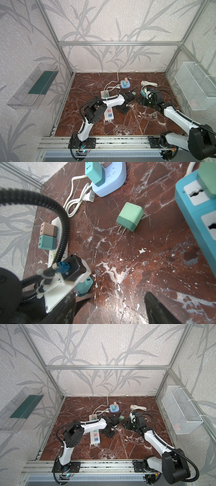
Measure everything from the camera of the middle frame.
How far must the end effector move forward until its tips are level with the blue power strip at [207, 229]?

4.9 cm

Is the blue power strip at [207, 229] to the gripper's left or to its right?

right

